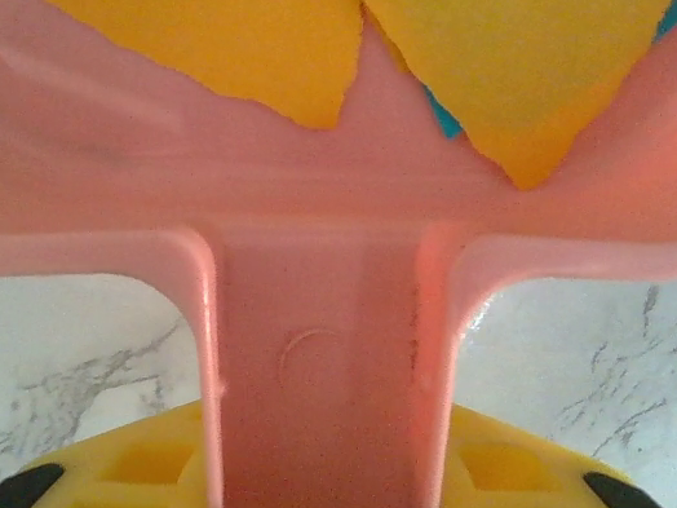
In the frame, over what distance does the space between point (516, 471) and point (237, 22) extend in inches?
3.02

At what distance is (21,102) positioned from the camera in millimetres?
75

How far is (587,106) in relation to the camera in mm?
81

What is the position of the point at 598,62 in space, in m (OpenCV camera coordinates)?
(0.040, -0.029, 0.079)

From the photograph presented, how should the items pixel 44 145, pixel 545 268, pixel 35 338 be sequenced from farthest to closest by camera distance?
pixel 35 338 → pixel 44 145 → pixel 545 268

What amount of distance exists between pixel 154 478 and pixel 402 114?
6.6cm

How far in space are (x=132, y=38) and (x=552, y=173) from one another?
6.9 centimetres

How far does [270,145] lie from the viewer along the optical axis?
0.081 m

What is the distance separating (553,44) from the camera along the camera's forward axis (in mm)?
78

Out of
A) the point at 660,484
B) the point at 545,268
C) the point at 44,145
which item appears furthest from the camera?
the point at 660,484

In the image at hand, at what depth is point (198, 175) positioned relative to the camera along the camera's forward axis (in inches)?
3.07

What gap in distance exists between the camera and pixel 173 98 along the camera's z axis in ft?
0.258

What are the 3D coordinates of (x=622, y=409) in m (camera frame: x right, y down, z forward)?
(0.066, 0.036, 0.119)

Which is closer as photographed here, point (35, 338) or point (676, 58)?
point (676, 58)

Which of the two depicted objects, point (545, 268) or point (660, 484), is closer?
point (545, 268)

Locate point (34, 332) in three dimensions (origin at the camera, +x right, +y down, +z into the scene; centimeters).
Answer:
(-6.6, 1.7, 10.7)

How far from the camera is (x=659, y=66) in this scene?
0.252ft

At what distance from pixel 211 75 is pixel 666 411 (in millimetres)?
124

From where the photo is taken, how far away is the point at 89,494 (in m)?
0.057

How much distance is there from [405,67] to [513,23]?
0.017m

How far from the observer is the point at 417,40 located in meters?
0.078

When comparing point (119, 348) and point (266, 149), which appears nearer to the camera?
point (266, 149)

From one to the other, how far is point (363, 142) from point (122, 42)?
40 millimetres
